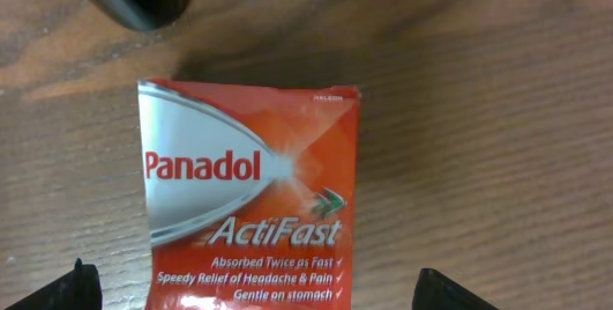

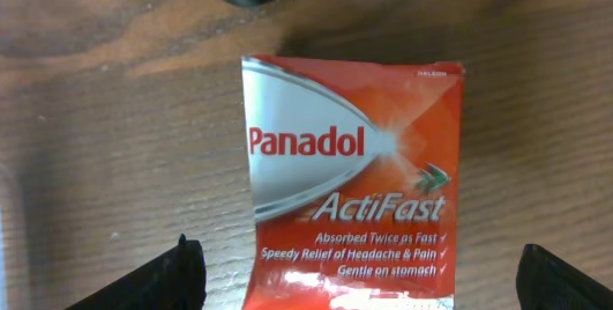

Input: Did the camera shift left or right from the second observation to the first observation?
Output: Right
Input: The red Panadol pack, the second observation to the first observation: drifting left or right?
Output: Left
